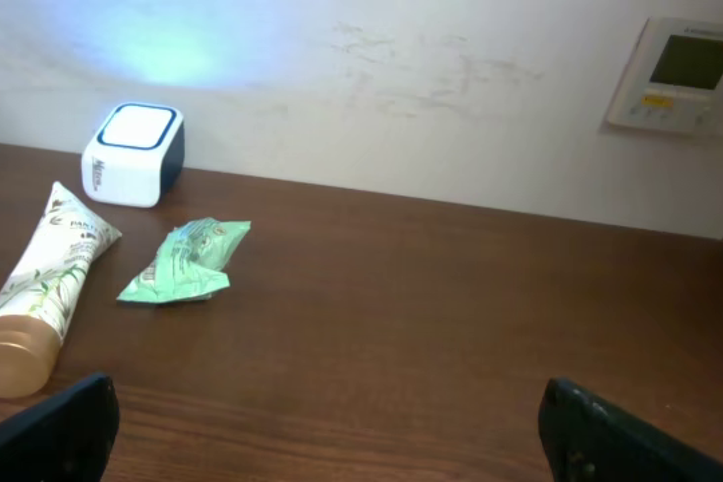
Answer: to be horizontally centred in the photo, the gold cap seen at (7, 359) moves right.
Vertical direction of the green packet seen at (184, 276) from the gold cap seen at (7, 359) in the frame: up
The sideways direction that takes the gripper toward the green packet seen at (184, 276) is left.
